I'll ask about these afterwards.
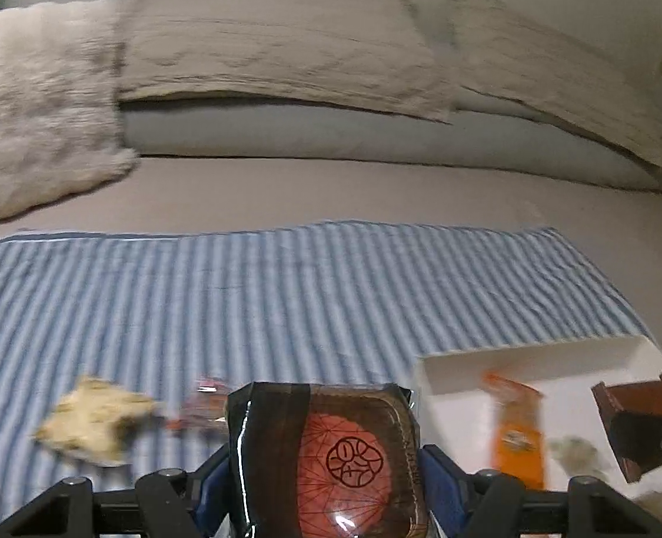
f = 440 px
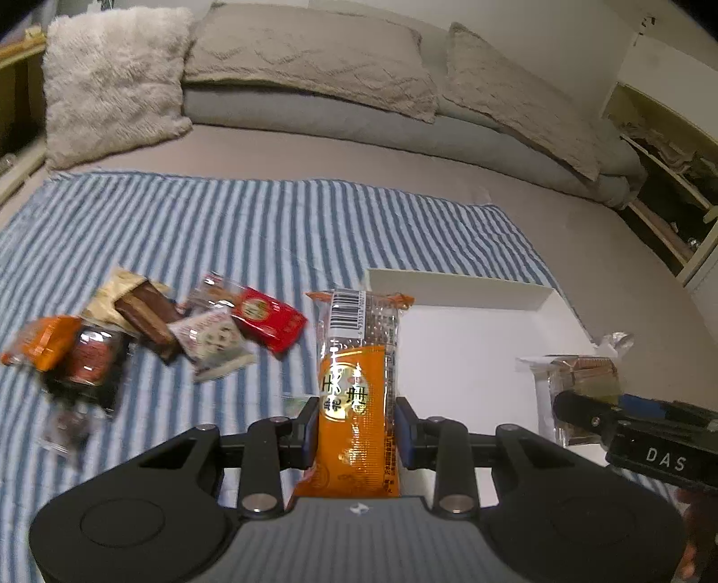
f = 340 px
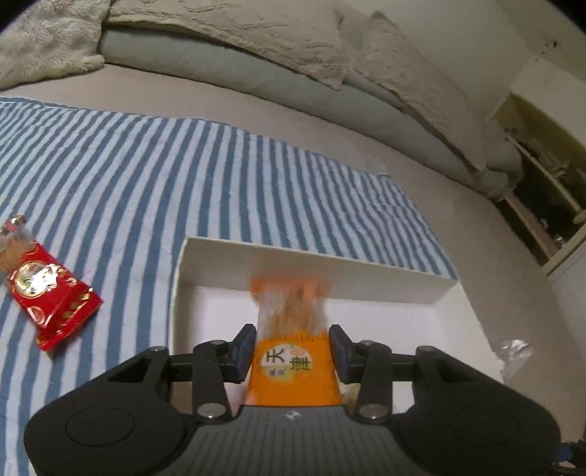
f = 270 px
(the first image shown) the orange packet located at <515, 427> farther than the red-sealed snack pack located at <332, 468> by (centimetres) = 19.7
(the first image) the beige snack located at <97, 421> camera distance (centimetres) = 29.1
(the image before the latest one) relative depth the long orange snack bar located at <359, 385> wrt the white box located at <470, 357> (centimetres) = -25.5
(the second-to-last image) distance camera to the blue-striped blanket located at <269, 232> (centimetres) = 45.5
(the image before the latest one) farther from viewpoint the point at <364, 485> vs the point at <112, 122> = point at <112, 122>
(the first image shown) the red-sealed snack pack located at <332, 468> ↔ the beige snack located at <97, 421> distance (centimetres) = 25.5
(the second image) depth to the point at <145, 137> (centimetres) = 53.9
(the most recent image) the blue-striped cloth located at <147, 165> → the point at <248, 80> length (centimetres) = 48.8
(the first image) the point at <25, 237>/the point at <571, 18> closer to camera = point at <25, 237>
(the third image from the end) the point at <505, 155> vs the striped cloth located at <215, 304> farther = point at <505, 155>
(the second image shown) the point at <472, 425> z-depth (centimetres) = 32.6
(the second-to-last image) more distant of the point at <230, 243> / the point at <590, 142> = point at <590, 142>
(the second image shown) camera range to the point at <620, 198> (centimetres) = 106.5
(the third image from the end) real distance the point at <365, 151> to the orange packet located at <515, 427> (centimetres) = 70.1
